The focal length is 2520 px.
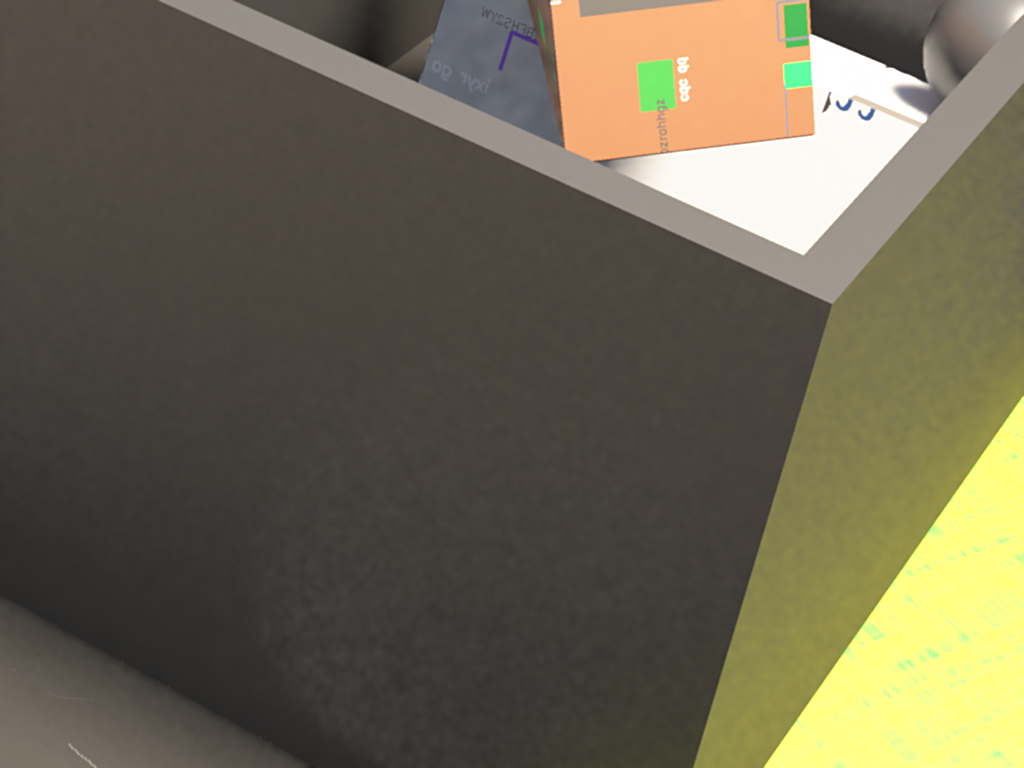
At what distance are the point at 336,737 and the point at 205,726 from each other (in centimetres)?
4.3

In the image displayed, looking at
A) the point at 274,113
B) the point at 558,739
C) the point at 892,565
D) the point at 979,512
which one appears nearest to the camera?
the point at 274,113

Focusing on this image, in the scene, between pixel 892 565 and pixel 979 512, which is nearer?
pixel 892 565

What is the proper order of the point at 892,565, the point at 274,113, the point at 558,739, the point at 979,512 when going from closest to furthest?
the point at 274,113
the point at 558,739
the point at 892,565
the point at 979,512

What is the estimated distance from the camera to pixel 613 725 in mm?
651

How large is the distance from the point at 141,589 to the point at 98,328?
86 millimetres

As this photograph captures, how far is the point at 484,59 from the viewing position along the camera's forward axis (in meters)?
0.928

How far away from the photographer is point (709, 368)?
1.898 ft

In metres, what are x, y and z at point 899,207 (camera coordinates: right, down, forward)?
(0.090, -0.041, 0.588)

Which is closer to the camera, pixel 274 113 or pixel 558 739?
pixel 274 113

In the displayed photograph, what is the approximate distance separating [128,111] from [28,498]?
5.69 inches

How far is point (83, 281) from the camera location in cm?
66.8

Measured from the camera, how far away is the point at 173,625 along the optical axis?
28.32 inches

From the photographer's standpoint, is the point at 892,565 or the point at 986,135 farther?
the point at 892,565

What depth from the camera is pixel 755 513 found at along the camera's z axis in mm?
593

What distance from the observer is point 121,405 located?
68.5 centimetres

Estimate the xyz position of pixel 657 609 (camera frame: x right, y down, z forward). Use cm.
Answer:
(3.6, 5.6, 62.3)

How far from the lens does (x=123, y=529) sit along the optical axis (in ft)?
2.328

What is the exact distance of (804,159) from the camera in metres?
0.885

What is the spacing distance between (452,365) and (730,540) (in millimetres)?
80

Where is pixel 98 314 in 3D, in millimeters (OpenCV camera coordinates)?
(-110, -18, 671)

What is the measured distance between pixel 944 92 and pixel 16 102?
1.172 ft

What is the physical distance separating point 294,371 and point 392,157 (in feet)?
0.251
